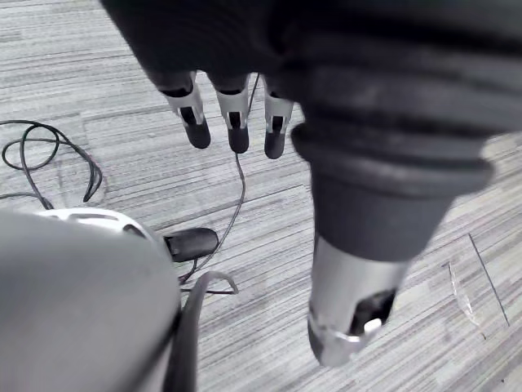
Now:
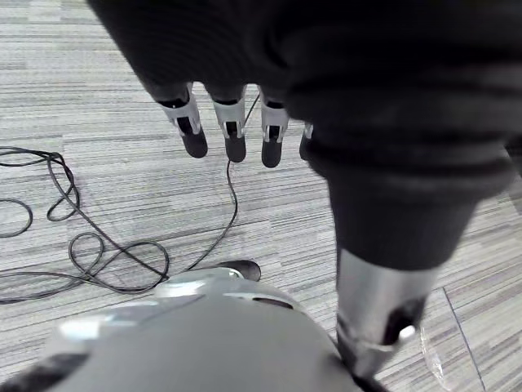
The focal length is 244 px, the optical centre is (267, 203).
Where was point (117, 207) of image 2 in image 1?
[154, 185]
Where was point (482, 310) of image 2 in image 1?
[503, 251]
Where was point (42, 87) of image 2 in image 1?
[45, 60]
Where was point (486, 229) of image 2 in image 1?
[508, 172]
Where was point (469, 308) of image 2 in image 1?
[492, 250]
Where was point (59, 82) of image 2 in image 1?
[61, 51]
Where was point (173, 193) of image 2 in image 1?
[206, 165]
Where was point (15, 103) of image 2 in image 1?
[19, 81]
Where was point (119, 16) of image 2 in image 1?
on the gripper
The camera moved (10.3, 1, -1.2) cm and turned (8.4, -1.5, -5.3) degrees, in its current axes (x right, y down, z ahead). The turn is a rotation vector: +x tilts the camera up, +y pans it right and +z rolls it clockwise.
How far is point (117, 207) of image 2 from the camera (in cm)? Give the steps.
Match in image 1: (154, 185)
Lens distortion: small
Corrected for the turn = (154, 185) rotated by (-8.4, 1.5, 5.3) degrees = (162, 211)
Shift in x = 162 - 117 = 45 px
Pixels from centre = 162 - 267 = -105 px
Depth = (focal length · move right - pixels from centre · move ahead) / shift = (244 · 10.3 - (-105) · (-1.2)) / 45 = (2513.2 - 126) / 45 = 2387.2 / 45 = 53.0 cm
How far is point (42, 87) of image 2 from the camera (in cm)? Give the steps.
Match in image 1: (45, 60)
Lens distortion: small
Corrected for the turn = (45, 60) rotated by (-8.4, 1.5, 5.3) degrees = (83, 90)
Shift in x = 83 - 42 = 41 px
Pixels from centre = 83 - 267 = -184 px
Depth = (focal length · move right - pixels from centre · move ahead) / shift = (244 · 10.3 - (-184) · (-1.2)) / 41 = (2513.2 - 220.8) / 41 = 2292.4 / 41 = 55.9 cm
